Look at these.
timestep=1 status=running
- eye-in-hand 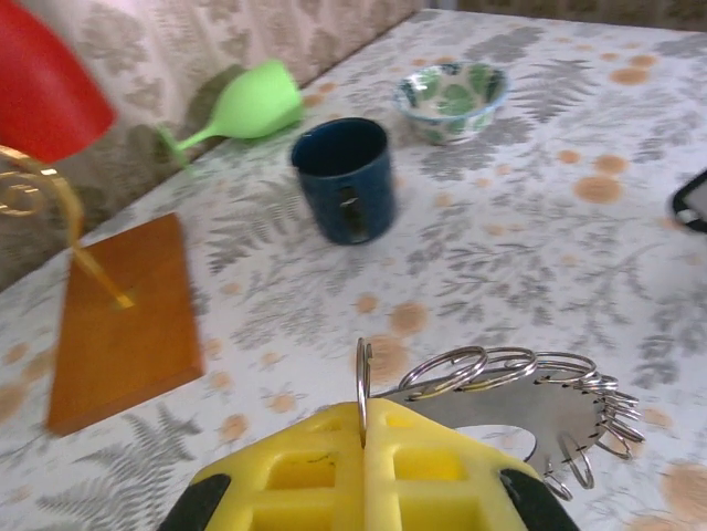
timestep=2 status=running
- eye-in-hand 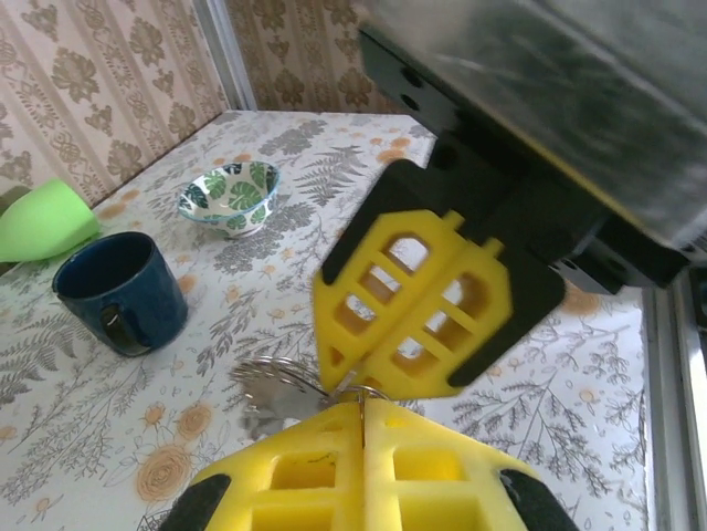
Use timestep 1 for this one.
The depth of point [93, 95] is 31.3cm.
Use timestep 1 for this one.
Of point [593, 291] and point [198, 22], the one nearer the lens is point [593, 291].
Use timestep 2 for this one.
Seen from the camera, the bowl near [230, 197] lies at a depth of 55.2cm.
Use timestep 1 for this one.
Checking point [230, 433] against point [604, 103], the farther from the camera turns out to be point [604, 103].
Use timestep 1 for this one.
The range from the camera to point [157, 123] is 53.4cm.
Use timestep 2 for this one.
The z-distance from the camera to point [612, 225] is 11.3cm.
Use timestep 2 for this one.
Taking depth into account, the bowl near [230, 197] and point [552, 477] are 45.9cm apart.
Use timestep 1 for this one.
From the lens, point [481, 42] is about 64.4cm away.
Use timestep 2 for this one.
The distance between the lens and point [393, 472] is 6.6cm.
